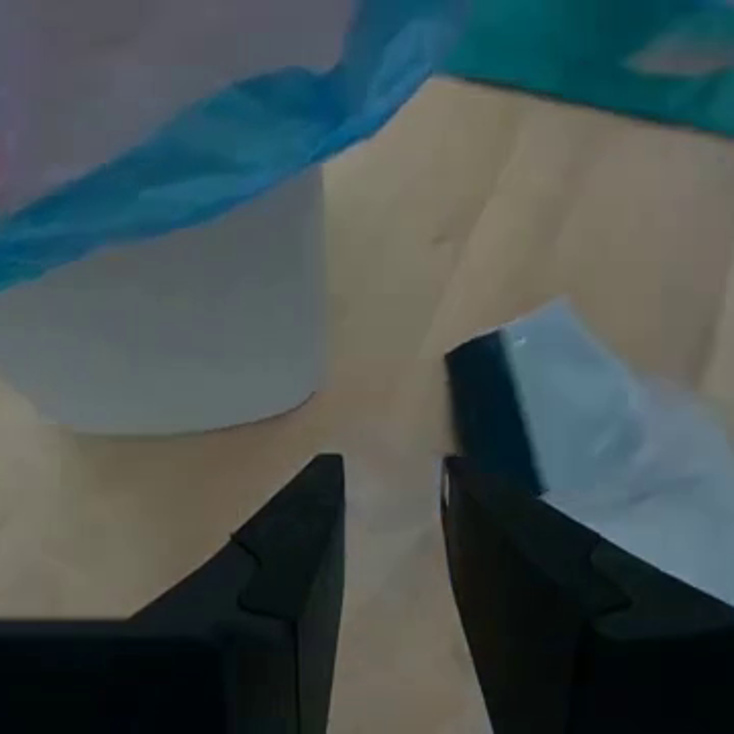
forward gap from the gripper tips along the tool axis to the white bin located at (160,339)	12.0 centimetres
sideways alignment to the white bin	7.2 centimetres to the left
